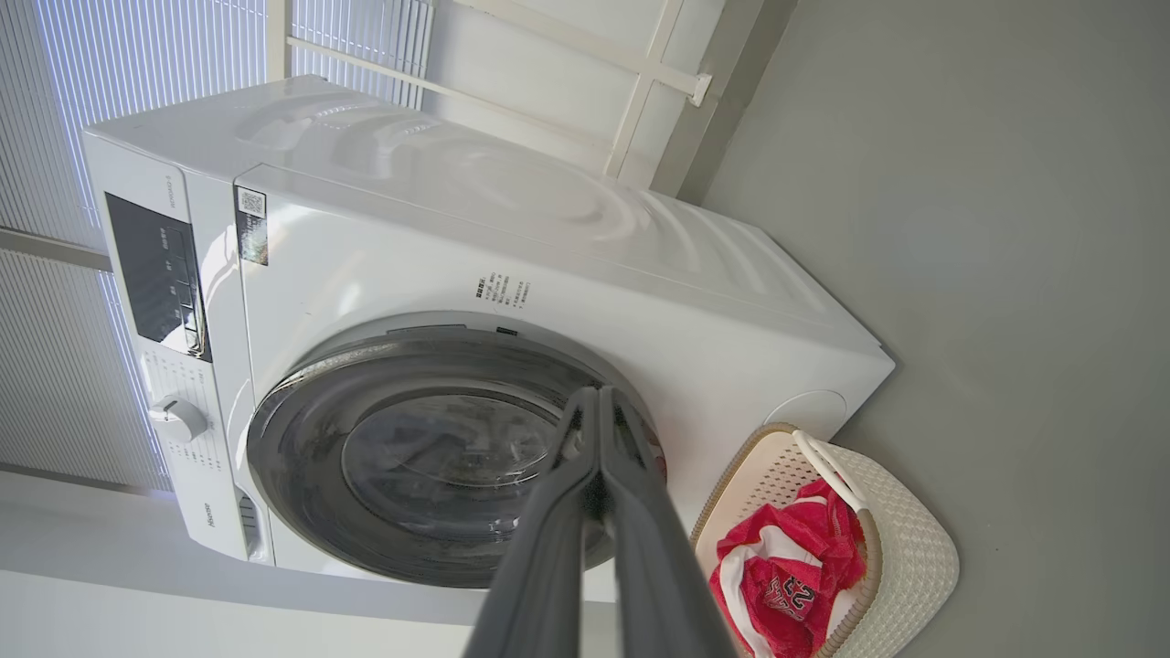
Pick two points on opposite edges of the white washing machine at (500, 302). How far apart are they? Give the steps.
Physical span: about 92.3 cm
Endpoints: (144, 391), (765, 236)
Span in the image = sqrt((765 - 144)^2 + (391 - 236)^2) = 640 px
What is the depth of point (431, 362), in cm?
41.9
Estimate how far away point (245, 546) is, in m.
0.603
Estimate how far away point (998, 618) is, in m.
0.394
